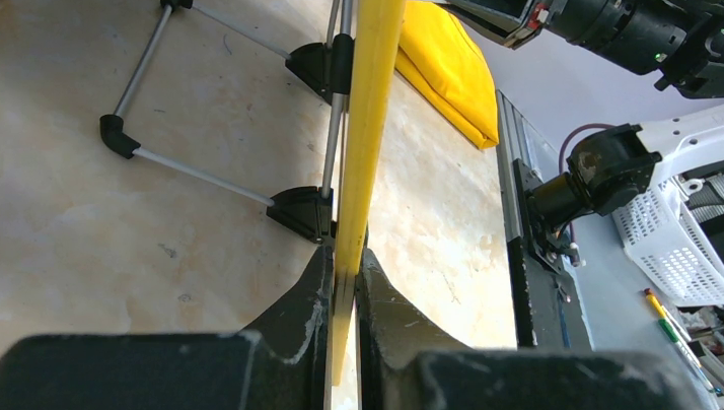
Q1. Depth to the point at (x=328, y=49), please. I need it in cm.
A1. About 36.7 cm.

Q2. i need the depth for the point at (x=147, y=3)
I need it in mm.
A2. It's 293 mm away.

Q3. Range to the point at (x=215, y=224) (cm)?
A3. About 24.5 cm from the camera.

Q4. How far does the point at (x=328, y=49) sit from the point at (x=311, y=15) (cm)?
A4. Around 11.3 cm, point to point.

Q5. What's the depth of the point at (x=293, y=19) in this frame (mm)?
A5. 424 mm, roughly.

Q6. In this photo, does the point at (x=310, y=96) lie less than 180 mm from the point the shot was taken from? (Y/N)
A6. N

